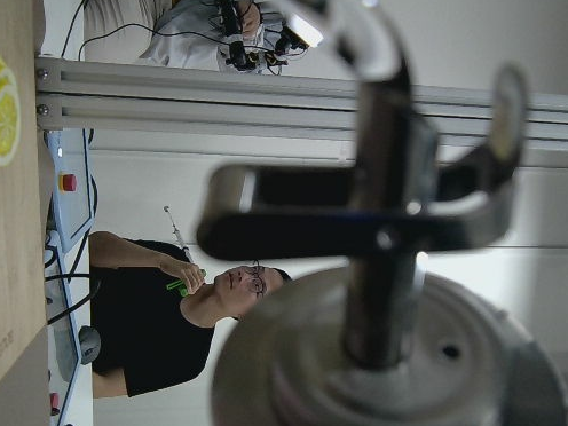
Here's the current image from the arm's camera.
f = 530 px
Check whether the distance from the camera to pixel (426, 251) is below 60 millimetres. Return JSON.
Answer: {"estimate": false}
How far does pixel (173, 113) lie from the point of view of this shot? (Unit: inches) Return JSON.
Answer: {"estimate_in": 21.1}
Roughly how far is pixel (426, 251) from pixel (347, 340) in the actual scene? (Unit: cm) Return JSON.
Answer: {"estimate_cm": 3.4}
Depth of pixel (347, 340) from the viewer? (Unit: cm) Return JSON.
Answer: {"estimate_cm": 14.0}
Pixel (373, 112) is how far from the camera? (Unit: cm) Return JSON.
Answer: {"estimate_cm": 11.7}
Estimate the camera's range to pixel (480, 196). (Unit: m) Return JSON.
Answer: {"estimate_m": 0.141}
